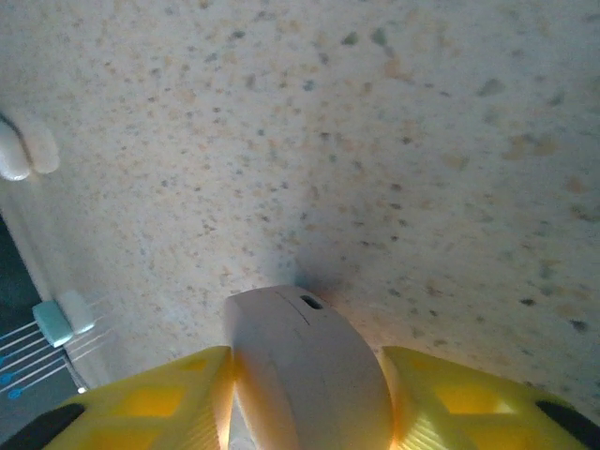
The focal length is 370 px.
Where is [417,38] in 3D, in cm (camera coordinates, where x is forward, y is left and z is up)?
(6.5, -2.1, 3.4)

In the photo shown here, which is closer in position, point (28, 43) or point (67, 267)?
point (28, 43)

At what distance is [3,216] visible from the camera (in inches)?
20.63

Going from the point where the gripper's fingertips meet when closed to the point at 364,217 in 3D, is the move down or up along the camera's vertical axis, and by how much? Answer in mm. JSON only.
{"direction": "up", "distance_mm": 37}

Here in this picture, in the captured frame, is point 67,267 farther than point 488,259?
Yes

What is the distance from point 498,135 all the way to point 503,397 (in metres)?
0.047

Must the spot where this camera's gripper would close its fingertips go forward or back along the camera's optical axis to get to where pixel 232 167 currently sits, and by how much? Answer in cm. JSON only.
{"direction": "forward", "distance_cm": 2.2}

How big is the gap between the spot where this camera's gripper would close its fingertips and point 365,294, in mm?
24

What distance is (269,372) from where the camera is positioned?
78mm

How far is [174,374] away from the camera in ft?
0.245

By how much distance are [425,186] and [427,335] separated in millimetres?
38

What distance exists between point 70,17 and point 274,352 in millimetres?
161

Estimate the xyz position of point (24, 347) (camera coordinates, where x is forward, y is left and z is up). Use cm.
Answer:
(63.5, 48.4, -20.8)

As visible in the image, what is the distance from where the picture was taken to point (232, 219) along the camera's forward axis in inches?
4.95

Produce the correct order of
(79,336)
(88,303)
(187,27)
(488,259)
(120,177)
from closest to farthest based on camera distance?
(488,259), (187,27), (120,177), (88,303), (79,336)

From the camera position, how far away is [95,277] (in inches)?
11.42

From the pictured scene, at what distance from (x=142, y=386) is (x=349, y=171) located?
0.205ft

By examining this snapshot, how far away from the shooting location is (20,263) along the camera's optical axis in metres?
0.607

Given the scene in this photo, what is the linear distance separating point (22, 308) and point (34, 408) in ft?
0.637

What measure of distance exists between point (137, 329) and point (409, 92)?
0.258 m

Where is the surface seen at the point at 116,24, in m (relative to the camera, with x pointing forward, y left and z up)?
(0.128, 0.065, 0.072)

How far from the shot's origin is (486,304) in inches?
2.96

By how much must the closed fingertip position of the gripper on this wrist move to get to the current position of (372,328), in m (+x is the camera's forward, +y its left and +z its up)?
(0.007, -0.018, 0.007)

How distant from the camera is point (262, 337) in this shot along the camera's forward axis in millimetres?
82

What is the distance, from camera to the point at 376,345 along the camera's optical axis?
102 millimetres

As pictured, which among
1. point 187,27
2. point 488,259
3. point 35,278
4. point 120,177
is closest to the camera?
point 488,259

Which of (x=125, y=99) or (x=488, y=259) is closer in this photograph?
(x=488, y=259)
